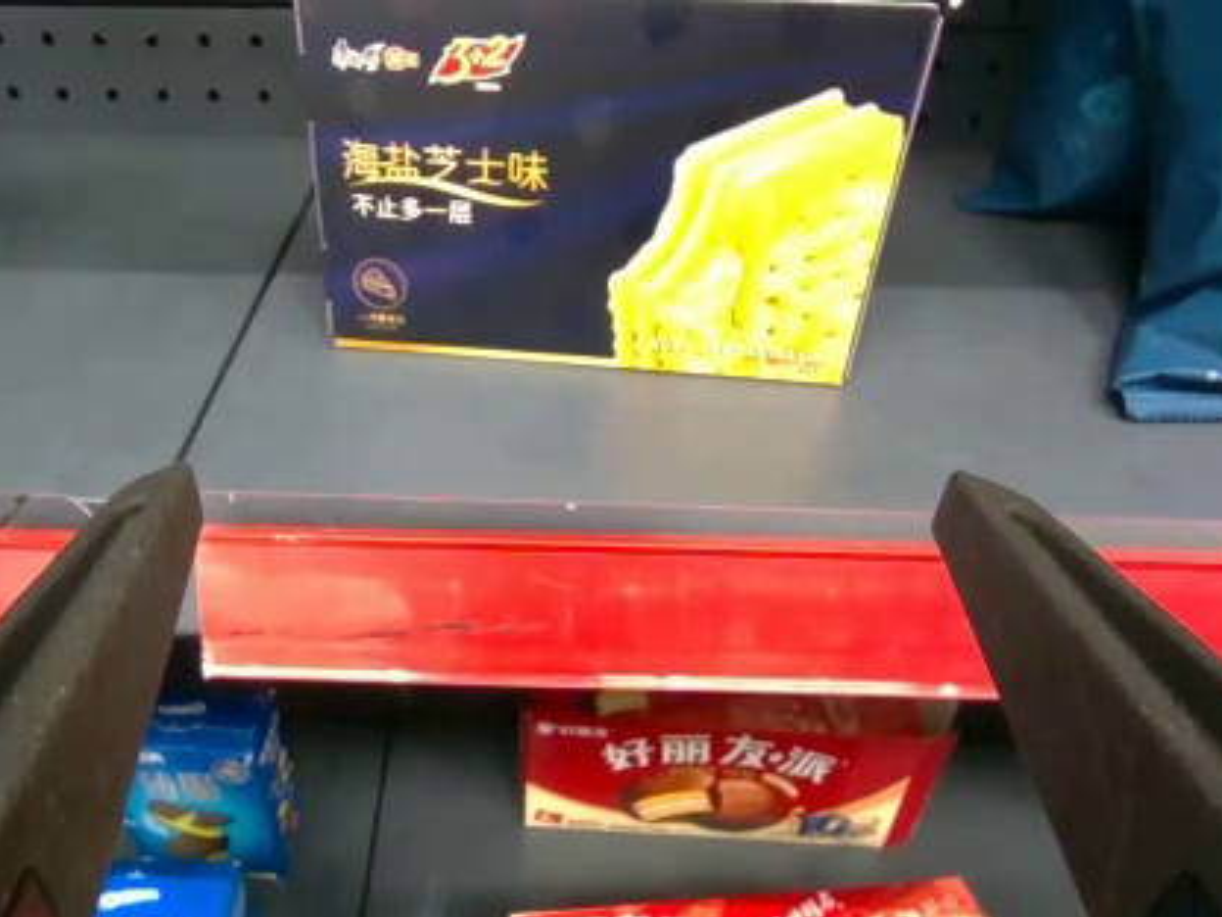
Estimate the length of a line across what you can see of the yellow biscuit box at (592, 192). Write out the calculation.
Real size ≈ 18.5 cm
Opposite edges: (318, 192), (894, 192)
Size in the image = 894 − 318 = 576 px
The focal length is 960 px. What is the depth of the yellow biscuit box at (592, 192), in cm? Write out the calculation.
Distance from the camera = focal length × real size / size in the image = 960 × 18.5 / 576 = 30.8 cm
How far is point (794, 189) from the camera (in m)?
0.30
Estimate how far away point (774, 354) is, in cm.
32.5
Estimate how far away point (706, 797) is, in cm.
62.6
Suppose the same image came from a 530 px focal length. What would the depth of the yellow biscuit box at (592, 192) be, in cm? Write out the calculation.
Distance from the camera = focal length × real size / size in the image = 530 × 18.5 / 576 = 17.0 cm
